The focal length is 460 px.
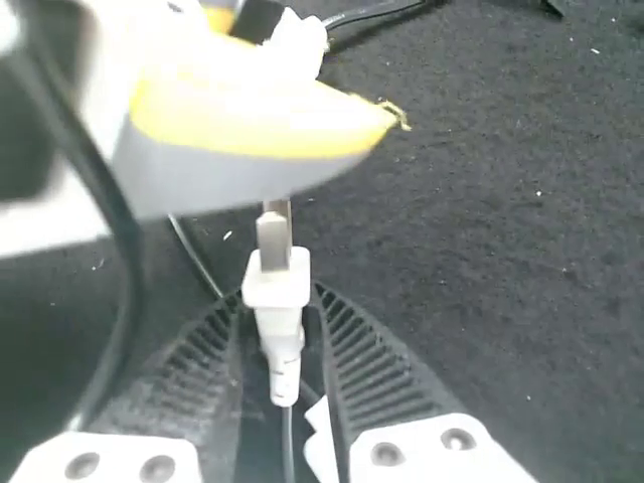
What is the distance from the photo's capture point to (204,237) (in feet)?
0.56

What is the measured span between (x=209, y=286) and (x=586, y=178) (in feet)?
0.53

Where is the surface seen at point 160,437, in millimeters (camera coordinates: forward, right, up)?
(76, -26, -34)

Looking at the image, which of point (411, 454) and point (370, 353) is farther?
point (370, 353)

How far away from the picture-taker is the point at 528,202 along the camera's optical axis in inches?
7.39

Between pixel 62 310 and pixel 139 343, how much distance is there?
0.03 metres

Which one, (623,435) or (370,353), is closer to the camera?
(370,353)

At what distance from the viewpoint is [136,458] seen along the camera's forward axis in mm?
71

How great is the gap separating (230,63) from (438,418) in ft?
0.22

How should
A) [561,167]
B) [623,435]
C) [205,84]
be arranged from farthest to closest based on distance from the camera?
1. [561,167]
2. [623,435]
3. [205,84]

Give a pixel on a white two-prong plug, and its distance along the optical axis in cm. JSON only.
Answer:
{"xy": [274, 285], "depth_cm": 10.9}

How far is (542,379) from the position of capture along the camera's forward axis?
0.17 m

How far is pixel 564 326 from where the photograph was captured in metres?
0.18

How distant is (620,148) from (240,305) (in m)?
0.18

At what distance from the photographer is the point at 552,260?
182mm

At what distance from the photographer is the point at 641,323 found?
17.9cm

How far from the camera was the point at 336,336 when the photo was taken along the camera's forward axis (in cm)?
10.3

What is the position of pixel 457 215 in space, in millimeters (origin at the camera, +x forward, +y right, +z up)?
(183, 57, 8)
